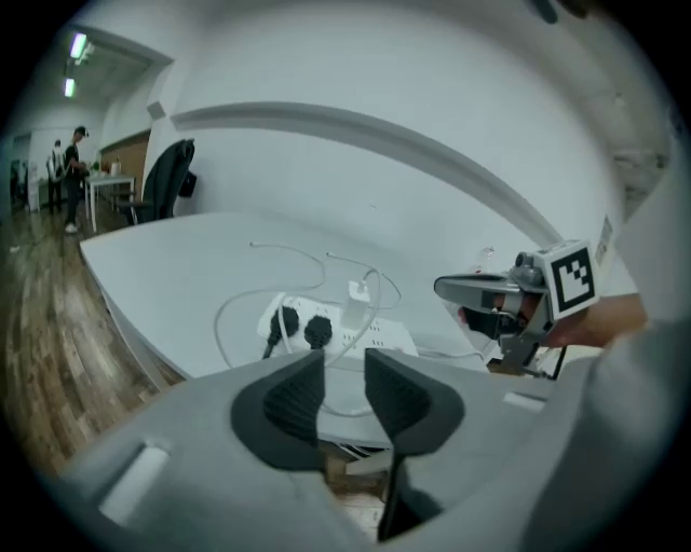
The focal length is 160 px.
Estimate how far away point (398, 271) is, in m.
0.699
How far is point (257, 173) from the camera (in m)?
1.112
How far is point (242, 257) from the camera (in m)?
0.375
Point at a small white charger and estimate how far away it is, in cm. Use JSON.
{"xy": [356, 305], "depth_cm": 21.5}
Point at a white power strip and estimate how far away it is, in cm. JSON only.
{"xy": [384, 334], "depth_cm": 24.3}
